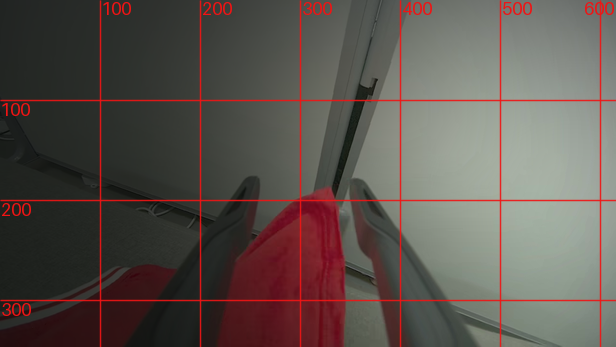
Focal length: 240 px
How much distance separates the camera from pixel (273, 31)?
33.6 cm
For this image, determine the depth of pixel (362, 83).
34.3 cm
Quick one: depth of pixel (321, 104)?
37.6 cm
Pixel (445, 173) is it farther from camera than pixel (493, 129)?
Yep
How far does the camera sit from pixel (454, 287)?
50.6 cm
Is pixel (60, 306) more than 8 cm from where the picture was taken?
Yep
